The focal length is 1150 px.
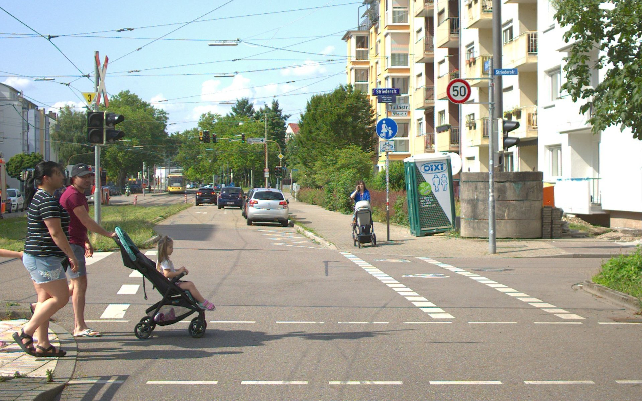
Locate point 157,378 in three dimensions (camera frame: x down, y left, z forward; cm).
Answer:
(139, 124, 875)

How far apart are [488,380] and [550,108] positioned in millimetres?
35125

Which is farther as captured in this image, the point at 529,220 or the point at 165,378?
the point at 529,220

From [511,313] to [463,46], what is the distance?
161 feet

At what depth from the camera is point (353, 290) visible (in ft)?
54.1

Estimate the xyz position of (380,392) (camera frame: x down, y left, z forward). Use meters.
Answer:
(1.39, -0.44, 8.19)

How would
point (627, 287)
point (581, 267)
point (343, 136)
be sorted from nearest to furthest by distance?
point (627, 287) < point (581, 267) < point (343, 136)

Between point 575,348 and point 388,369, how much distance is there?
2.22 metres

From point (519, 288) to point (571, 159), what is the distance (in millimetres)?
24967

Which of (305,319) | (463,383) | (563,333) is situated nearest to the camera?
(463,383)

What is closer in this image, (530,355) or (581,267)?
(530,355)

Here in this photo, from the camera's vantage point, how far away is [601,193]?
38719 millimetres

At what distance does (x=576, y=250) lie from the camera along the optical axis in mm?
26558

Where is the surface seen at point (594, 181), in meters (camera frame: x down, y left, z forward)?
(-0.47, -8.66, 36.00)

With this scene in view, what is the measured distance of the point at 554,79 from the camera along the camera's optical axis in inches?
1665

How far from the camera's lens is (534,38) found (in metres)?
43.2

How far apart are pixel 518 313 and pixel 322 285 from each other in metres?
4.54

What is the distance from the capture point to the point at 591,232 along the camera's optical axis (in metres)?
31.2

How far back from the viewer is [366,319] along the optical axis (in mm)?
12902

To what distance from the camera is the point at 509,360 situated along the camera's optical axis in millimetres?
9668

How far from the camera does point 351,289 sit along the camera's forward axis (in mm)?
16712

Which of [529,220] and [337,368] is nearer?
[337,368]

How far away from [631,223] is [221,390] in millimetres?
28285
